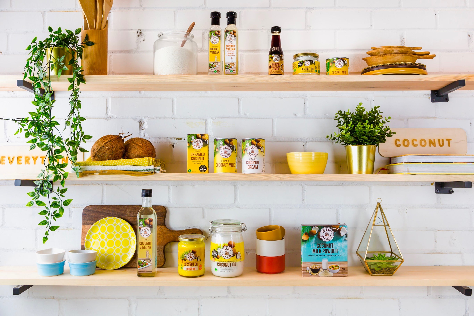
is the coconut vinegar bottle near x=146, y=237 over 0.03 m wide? yes
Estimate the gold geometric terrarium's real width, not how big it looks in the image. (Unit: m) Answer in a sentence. The gold geometric terrarium has a width of 0.13 m.
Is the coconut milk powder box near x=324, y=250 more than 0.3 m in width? no
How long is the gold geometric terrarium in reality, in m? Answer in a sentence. The longest side of the gold geometric terrarium is approximately 0.25 m.
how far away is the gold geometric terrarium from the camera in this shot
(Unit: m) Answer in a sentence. The picture puts the gold geometric terrarium at a depth of 1.41 m.
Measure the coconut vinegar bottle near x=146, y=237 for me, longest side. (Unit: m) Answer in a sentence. The estimated length of the coconut vinegar bottle near x=146, y=237 is 0.27 m.
